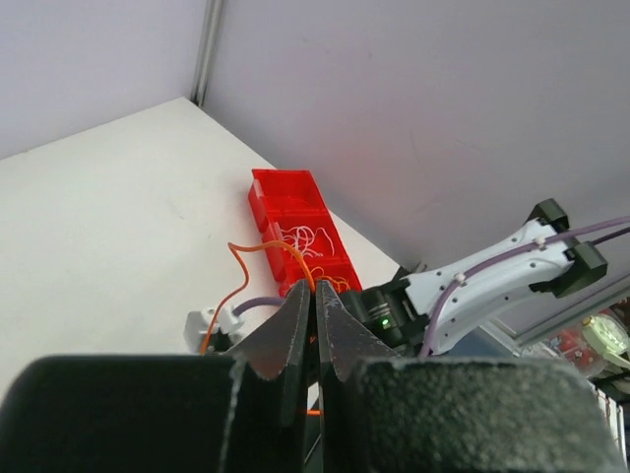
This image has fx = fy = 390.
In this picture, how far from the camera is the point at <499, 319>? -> 93.8 centimeters
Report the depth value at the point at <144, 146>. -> 84.1 centimeters
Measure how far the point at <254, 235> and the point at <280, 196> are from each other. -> 13.0 centimeters
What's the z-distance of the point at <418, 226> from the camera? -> 91.1 centimeters
